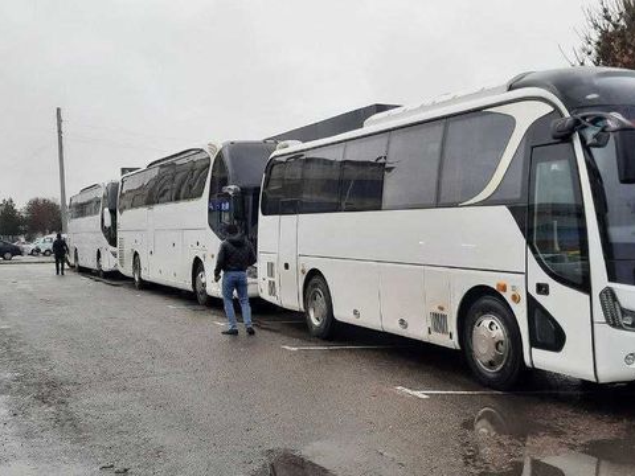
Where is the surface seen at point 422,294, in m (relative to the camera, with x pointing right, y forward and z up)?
(1.18, 8.47, -0.63)

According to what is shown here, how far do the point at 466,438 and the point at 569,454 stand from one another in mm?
805

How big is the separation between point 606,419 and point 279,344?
5.34 m

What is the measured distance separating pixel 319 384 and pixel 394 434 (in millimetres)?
2047

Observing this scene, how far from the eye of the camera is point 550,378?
7955mm

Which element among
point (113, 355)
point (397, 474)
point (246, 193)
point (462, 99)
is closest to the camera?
point (397, 474)

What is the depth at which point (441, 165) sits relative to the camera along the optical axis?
8.21 m

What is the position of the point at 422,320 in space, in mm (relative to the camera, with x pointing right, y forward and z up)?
(1186, 8521, -932)

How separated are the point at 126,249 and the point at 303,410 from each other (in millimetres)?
16918

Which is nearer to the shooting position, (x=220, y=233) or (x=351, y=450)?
(x=351, y=450)

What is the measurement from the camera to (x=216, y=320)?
13.9m

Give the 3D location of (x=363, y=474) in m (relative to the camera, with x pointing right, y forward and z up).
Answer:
(0.31, 5.14, -1.60)

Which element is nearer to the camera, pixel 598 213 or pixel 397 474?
pixel 397 474

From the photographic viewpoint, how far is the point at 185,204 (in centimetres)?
1676

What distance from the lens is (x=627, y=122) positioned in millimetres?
5899

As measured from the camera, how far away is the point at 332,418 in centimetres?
658

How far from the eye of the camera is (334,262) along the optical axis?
1045cm

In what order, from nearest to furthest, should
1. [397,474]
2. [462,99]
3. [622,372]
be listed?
[397,474]
[622,372]
[462,99]

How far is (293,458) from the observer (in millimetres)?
5508

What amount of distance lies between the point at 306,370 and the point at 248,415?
205cm

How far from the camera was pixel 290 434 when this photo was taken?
613 centimetres

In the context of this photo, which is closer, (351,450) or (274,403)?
(351,450)

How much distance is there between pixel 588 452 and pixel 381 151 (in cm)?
496
